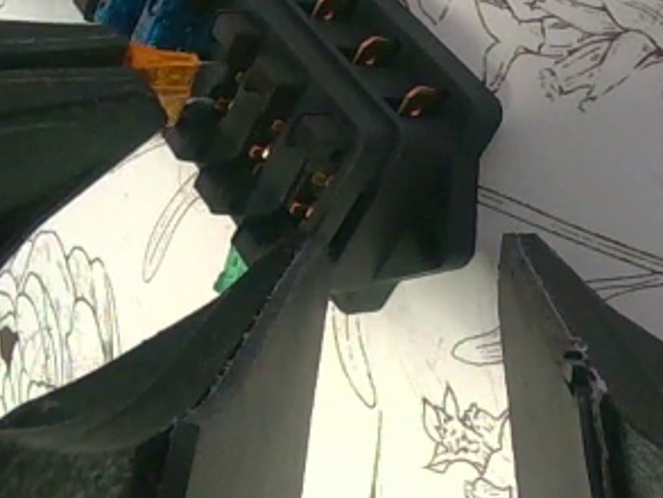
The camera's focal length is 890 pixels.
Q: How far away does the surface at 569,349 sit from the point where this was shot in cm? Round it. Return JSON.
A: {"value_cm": 9}
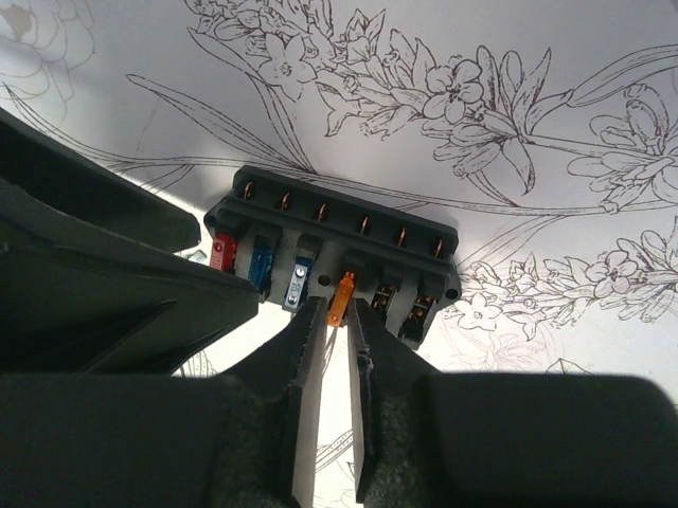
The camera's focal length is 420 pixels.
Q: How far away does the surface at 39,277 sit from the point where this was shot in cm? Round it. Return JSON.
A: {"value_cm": 9}
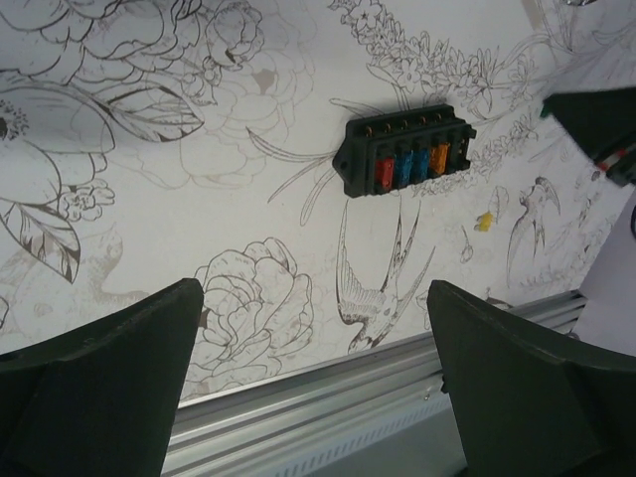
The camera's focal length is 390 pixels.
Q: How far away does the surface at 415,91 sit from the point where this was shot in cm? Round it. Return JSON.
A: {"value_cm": 27}
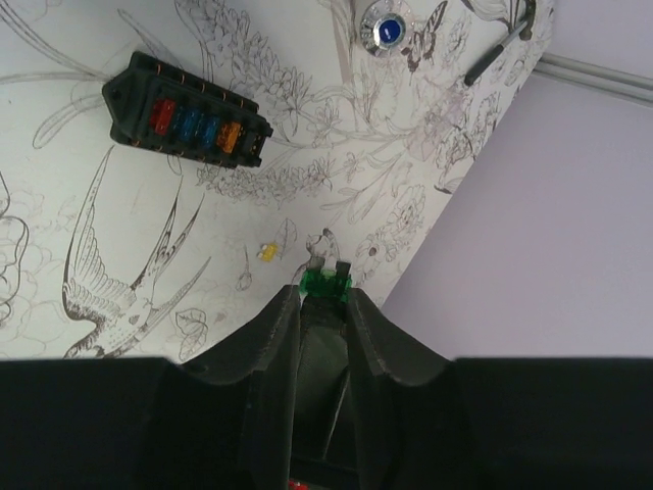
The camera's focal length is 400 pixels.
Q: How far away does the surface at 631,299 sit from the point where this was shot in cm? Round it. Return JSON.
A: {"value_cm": 64}
